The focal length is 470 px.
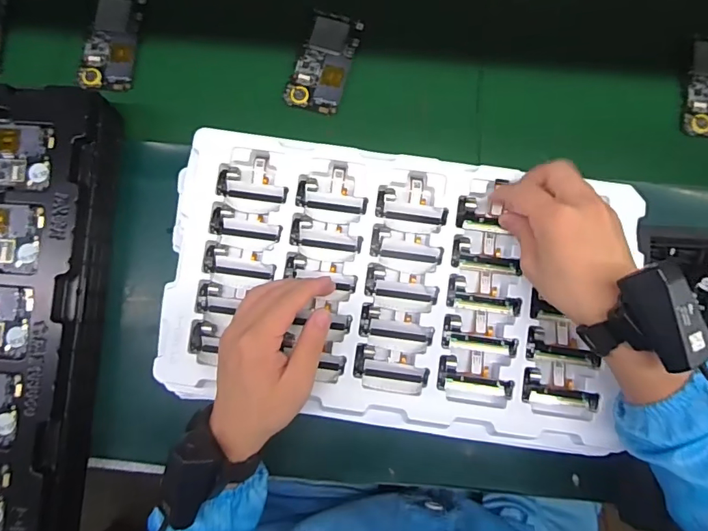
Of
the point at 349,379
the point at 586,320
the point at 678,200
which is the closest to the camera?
the point at 586,320

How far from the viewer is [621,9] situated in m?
0.578

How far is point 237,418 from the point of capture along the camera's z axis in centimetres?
36.6

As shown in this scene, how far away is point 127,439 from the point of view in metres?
0.487

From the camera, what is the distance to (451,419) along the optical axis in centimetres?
41.7

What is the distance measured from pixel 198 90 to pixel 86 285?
25.2 centimetres

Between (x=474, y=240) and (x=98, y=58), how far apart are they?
0.481 m

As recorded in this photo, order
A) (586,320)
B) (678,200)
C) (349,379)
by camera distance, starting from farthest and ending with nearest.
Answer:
(678,200)
(349,379)
(586,320)

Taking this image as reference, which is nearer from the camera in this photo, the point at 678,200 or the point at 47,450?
the point at 47,450

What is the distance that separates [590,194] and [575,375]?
171 mm

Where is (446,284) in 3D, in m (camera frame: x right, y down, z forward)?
(0.086, 0.017, 0.435)

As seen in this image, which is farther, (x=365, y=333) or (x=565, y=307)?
(x=365, y=333)

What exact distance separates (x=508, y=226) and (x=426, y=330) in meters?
0.122

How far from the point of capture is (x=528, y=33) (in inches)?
24.12

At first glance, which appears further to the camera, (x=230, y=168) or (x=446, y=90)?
(x=446, y=90)

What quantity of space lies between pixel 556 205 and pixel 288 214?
23.1 cm

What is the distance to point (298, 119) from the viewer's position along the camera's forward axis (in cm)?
53.9

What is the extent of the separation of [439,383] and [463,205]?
0.548 feet

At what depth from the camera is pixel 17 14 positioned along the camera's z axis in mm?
562

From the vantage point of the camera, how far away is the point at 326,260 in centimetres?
44.8

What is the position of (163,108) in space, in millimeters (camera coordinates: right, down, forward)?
(-221, -180, 534)

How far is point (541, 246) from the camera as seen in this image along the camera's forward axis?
0.373 metres

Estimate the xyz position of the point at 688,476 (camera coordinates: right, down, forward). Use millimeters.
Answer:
(230, 145, 326)
